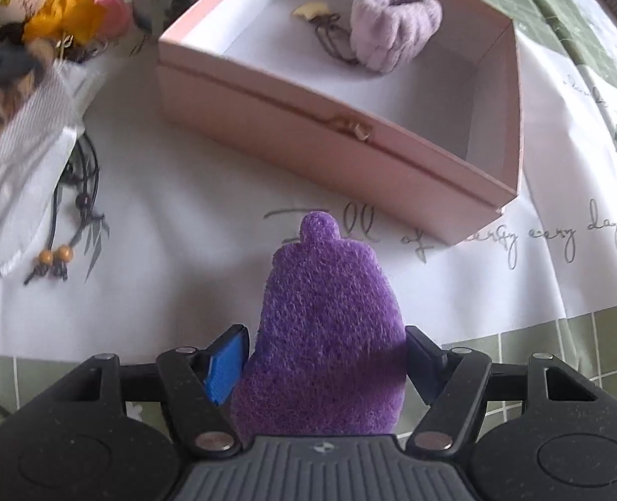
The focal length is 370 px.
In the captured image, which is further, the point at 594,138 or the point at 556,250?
the point at 594,138

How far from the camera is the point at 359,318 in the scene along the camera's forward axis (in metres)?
0.12

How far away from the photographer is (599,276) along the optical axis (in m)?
0.22

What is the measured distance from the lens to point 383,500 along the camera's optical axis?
43 mm

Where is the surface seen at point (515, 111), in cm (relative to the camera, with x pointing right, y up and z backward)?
(12.8, 8.6, -19.2)

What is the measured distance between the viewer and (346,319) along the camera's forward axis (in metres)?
0.12

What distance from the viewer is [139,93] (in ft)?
0.72

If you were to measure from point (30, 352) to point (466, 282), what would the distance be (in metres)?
0.26

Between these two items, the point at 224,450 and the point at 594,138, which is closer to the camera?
the point at 224,450

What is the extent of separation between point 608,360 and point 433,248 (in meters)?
0.17

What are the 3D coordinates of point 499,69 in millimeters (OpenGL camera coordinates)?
(148, 143, -237)

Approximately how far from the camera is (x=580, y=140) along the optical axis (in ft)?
0.83

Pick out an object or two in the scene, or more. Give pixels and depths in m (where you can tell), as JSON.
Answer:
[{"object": "open pink box", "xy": [319, 119], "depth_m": 0.170}, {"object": "white mesh pouch", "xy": [25, 149]}, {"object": "lilac scrunchie", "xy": [396, 25], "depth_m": 0.215}, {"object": "beaded cord", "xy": [65, 228]}]

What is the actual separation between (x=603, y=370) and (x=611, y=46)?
2.068 feet

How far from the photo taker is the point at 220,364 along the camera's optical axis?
0.333 feet

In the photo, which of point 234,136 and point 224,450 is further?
point 234,136

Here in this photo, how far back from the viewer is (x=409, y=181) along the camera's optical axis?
18.6 cm

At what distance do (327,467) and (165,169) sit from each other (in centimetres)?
19.4
